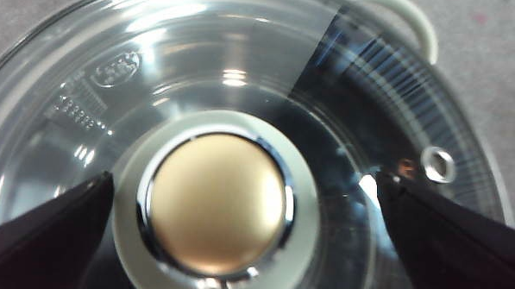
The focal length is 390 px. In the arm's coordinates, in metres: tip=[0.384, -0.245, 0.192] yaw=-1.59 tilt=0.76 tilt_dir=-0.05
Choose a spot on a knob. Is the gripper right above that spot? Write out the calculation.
Knob: pixel (220, 203)
Spot straight below the gripper: (245, 182)
Offset right in the image ≈ -0.007 m
Offset up in the image ≈ -0.010 m
Image right, in the arm's axes = (cos(yaw), sin(yaw)) = (cos(-1.59), sin(-1.59)) = (-0.019, -1.000)
Image up, in the arm's axes = (-sin(yaw), cos(yaw)) = (1.000, -0.019)
Move = offset right · image right + offset up · image up = -0.007 · (-0.019, -1.000) + (-0.010) · (1.000, -0.019) = (-0.010, 0.007) m
Target = tip + move = (0.384, -0.245) + (-0.010, 0.007) = (0.374, -0.238) m
Distance to move = √((-0.010)² + 0.007²) = 0.012 m
Lined up (within 0.02 m)? 0.012 < 0.02, so yes
